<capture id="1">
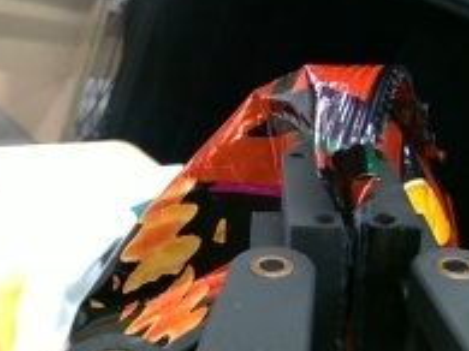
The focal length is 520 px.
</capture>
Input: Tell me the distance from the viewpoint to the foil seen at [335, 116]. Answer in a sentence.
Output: It's about 0.129m away.
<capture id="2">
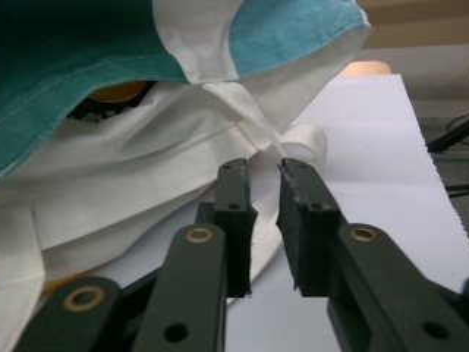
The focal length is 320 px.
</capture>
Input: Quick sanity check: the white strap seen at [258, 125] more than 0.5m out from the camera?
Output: no
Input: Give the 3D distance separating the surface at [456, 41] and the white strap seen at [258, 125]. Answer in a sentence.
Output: They're about 1.576m apart.
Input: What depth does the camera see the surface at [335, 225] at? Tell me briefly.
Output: Looks like 0.077m.
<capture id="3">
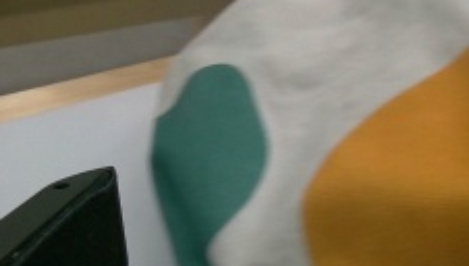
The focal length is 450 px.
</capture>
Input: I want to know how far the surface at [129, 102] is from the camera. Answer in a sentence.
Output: Its depth is about 0.464m.
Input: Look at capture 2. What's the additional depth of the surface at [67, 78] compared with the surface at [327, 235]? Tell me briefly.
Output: Something like 0.085m.
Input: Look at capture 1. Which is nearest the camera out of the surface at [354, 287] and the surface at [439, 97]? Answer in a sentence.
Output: The nearer one is the surface at [354, 287].
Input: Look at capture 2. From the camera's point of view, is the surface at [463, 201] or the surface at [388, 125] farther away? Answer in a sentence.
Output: The surface at [463, 201] is more distant.
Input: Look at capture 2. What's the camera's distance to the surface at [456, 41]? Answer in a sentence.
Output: I'd estimate 1.330m.
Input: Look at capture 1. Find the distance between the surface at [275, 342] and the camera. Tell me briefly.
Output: Depth: 0.060m.
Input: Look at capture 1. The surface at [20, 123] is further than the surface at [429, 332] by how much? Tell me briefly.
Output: Something like 2.099m.
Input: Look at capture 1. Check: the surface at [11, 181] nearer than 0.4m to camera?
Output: no
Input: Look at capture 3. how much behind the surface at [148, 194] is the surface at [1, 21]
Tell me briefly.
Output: About 1.116m.
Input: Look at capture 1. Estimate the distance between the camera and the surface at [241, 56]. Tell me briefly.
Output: 1.470m.
